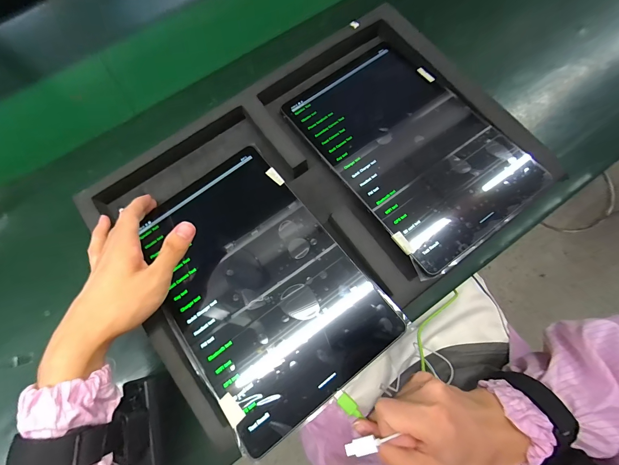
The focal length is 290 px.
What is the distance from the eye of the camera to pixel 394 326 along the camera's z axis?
0.819ft

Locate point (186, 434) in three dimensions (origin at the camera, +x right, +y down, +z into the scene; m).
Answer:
(-0.123, 0.201, 0.285)

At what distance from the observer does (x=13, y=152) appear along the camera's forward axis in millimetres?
372

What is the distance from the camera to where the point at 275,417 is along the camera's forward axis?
235 millimetres

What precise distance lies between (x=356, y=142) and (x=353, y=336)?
0.202 m

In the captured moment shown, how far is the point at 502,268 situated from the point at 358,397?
80.6 centimetres

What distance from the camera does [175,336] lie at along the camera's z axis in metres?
0.262

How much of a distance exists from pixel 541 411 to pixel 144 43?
69.4 centimetres

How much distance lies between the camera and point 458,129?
0.306m

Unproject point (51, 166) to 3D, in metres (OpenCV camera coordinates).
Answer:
(-0.306, -0.078, 0.339)

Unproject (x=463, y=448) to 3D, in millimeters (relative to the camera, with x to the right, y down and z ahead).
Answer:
(107, 150, 199)

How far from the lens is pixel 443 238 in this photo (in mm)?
273

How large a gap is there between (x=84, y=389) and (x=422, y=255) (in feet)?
0.934

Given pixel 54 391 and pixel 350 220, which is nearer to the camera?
pixel 54 391

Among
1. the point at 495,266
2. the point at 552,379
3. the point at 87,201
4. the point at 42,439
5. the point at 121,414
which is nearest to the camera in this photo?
the point at 42,439

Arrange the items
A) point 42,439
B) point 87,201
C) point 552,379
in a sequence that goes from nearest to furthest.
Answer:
1. point 42,439
2. point 552,379
3. point 87,201

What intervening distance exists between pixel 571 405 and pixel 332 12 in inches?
19.92

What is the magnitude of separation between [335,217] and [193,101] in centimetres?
25.6

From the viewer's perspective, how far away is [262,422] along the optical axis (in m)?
0.236

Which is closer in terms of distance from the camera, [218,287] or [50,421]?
[50,421]

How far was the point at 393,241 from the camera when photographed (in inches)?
11.21

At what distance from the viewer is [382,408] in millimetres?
209

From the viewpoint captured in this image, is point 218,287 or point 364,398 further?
point 364,398
